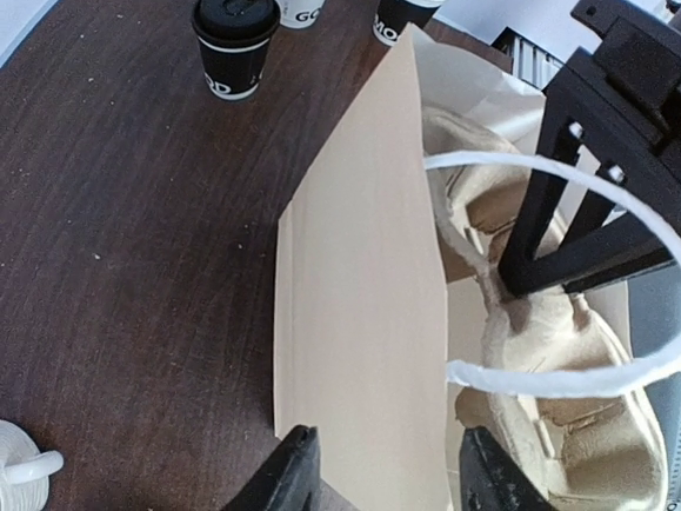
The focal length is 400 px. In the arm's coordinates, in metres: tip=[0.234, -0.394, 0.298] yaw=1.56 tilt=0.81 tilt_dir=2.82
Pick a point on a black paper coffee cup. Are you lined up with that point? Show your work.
Black paper coffee cup: at (236, 15)
Where the gripper would land, going straight down: (297, 391)
Gap right in the image ≈ -0.100 m
Gap up in the image ≈ 0.318 m
Image right, in the arm's axes = (cos(yaw), sin(yaw)) = (cos(1.56), sin(1.56)) = (0.011, 1.000)
Image up, in the arm's axes = (-sin(yaw), cos(yaw)) = (-1.000, 0.011)
Move = gap right × image right + gap up × image up = -0.100 × (0.011, 1.000) + 0.318 × (-1.000, 0.011) = (-0.319, -0.097) m
New position = tip + move = (0.234, -0.394) + (-0.319, -0.097) = (-0.085, -0.491) m
Distance to move = √((-0.319)² + (-0.097)²) = 0.333 m
Lined up (within 0.02 m)? 0.333 ≥ 0.02, so no
